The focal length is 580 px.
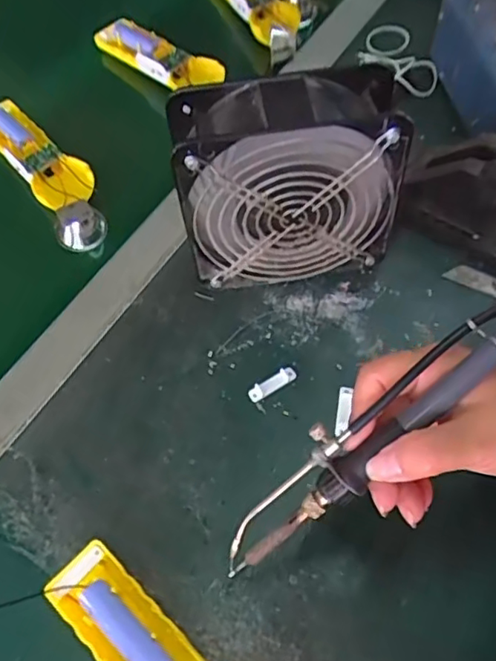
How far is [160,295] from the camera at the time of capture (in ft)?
1.552

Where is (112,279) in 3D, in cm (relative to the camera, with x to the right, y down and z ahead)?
(-10.7, -4.0, 46.4)

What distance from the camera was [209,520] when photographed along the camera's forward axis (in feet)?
1.235

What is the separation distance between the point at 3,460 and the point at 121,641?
15.6 cm

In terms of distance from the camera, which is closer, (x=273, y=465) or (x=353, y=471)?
(x=353, y=471)

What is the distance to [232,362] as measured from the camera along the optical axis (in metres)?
0.436

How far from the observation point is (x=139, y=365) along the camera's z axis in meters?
0.437

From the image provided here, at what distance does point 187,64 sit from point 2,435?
1.345ft

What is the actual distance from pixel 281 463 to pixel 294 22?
0.492 metres

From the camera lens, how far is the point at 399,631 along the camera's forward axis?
0.337 meters

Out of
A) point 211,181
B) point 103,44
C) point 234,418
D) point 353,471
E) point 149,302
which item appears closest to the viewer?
point 353,471

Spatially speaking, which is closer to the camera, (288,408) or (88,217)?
(288,408)

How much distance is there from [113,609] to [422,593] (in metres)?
0.183

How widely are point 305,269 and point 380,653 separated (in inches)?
10.54

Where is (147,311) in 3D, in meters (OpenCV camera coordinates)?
(-0.080, -0.015, 0.464)

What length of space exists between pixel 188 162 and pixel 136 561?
24.9cm

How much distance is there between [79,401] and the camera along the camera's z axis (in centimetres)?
42.4

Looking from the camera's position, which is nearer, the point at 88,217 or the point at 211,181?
the point at 211,181

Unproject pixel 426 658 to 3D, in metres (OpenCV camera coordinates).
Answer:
(0.104, 0.190, 0.329)

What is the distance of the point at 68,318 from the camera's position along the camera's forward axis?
0.455m

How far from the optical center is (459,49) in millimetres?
564

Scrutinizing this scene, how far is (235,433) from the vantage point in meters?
0.407

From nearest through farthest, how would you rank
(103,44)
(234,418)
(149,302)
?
(234,418)
(149,302)
(103,44)
